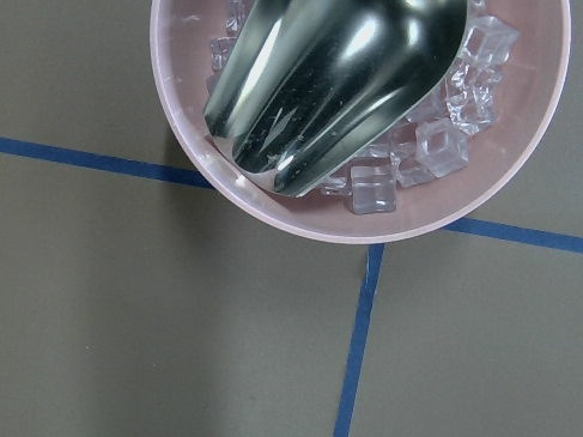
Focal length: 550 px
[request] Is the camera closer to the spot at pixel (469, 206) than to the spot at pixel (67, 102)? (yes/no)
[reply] yes
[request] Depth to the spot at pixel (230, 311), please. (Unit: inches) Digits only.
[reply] 14.5
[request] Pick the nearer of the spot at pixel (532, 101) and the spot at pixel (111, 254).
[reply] spot at pixel (532, 101)
